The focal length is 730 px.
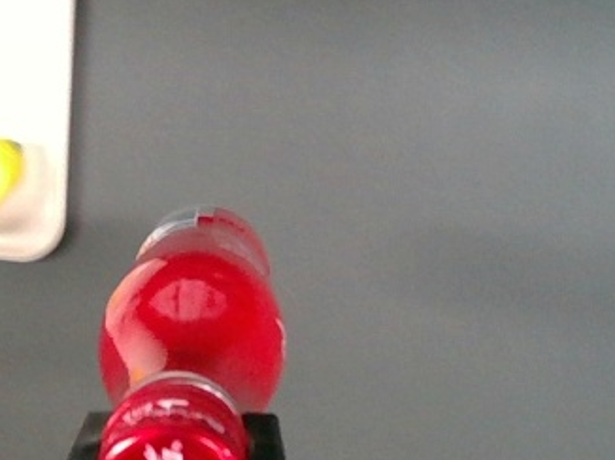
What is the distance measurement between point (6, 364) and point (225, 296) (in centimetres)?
42.2

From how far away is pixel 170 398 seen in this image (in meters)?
0.125

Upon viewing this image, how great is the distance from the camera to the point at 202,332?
171 millimetres

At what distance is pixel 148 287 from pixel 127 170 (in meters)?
0.345

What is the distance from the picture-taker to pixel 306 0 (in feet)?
1.621

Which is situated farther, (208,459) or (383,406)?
(383,406)

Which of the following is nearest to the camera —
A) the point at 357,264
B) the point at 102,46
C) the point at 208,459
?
the point at 208,459

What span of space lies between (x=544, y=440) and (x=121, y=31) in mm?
431

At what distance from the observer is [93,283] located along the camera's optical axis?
0.527m

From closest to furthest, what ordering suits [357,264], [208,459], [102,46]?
[208,459] < [102,46] < [357,264]

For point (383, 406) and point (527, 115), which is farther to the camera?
point (383, 406)

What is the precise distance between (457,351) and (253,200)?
18.7cm

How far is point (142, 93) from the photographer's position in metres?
0.500

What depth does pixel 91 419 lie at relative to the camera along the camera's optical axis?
0.476 feet

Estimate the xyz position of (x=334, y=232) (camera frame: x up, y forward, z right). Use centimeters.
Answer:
(-0.2, 52.9, 1.8)

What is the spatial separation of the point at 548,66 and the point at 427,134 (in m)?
0.092

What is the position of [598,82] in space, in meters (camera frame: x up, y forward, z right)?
(0.101, 0.517, 0.196)

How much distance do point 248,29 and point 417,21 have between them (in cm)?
11.5

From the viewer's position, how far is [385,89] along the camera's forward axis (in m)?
0.510

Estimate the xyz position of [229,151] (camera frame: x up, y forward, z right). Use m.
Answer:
(0.056, 0.512, -0.056)

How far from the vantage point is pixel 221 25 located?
1.620 ft

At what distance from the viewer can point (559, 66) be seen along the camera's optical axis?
1.686ft

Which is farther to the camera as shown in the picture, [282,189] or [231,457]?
[282,189]
